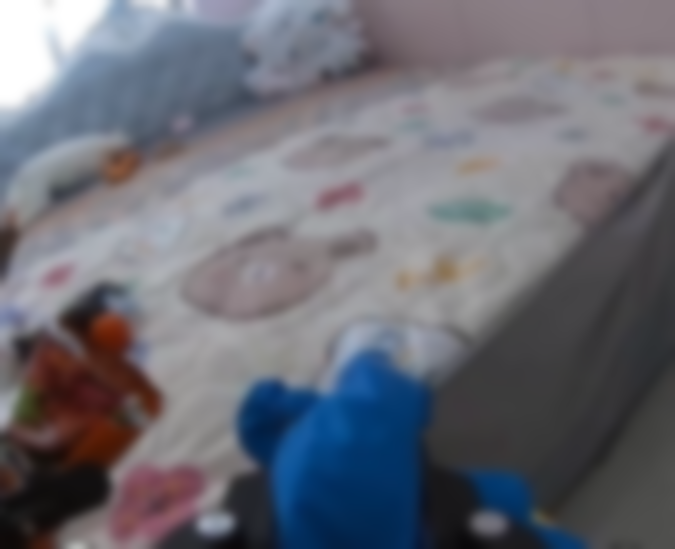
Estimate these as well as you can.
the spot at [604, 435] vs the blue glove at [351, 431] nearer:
The blue glove at [351, 431].
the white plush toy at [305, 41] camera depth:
215cm.
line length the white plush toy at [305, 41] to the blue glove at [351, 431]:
239cm.
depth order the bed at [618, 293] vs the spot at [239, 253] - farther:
The spot at [239, 253].
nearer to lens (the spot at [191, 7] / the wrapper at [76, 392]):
The wrapper at [76, 392].
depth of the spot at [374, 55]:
225cm.
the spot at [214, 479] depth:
31cm.
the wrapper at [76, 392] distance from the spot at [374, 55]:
242cm.
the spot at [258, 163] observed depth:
103cm.
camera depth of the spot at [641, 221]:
48cm.
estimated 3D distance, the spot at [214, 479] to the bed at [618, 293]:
44cm.
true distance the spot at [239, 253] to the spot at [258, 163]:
48cm.
